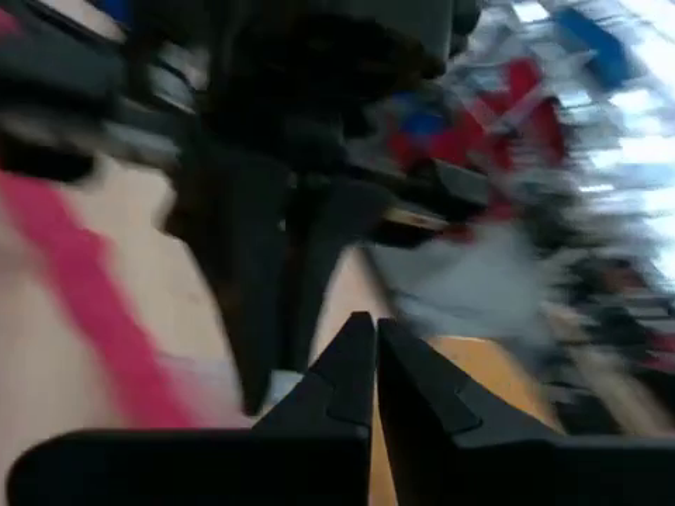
Q: Please compare the spot at x=449, y=120 and the spot at x=543, y=221 and say which is nearer to the camera.
A: the spot at x=449, y=120
Q: Quick one: depth of the spot at x=504, y=145?
A: 3.04 m
Q: Along the viewing direction, how far away is the spot at x=42, y=231?
A: 0.32 m
